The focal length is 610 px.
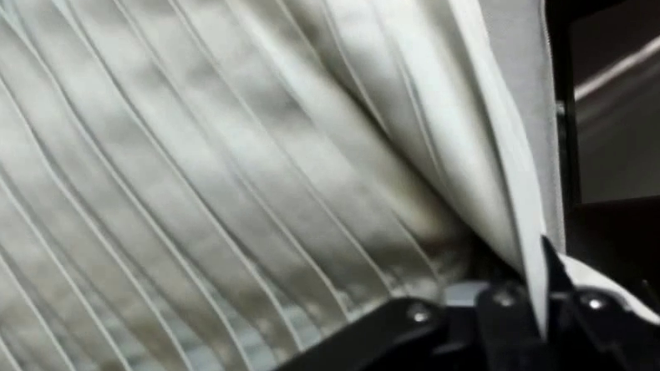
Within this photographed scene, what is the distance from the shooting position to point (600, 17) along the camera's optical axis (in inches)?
46.85

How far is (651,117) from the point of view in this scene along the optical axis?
3.563ft

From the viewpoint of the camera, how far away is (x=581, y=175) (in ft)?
4.00

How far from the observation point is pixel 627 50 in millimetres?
1130

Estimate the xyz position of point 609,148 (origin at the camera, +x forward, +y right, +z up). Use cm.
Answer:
(116.1, 54.7, 7.4)

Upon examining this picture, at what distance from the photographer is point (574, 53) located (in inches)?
48.74

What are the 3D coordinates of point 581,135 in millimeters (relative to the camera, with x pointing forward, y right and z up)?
(1220, 516, 103)

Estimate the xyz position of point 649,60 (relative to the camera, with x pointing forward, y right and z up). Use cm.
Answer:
(108.7, 58.5, 23.0)

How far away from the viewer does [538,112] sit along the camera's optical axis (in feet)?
1.44

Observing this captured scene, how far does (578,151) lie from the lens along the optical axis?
122.4cm

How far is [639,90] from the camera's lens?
1107mm

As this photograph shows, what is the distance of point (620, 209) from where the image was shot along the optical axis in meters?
1.18
